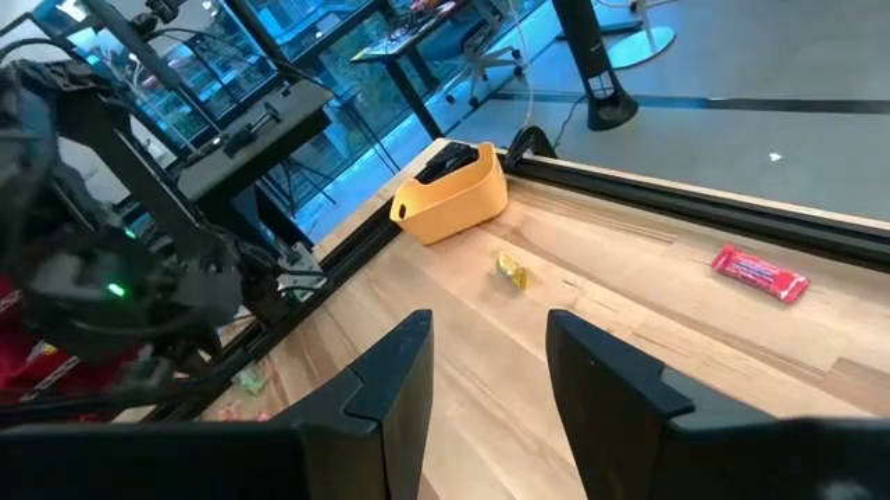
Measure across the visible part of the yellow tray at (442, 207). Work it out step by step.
Real size ≈ 14.4 cm
Edges: (400, 223), (502, 173)
Size in the image = √((502 - 400)² + (223 - 173)²) = 114 px
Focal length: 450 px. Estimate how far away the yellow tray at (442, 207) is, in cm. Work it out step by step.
Distance = focal length × real size / size in the image = 450 × 14.4 / 114 = 56.8 cm
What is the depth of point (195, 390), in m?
0.60
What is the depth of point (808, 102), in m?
1.65
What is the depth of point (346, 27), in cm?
335.0
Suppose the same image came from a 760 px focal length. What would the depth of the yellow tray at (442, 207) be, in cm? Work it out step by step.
Distance = focal length × real size / size in the image = 760 × 14.4 / 114 = 96.0 cm
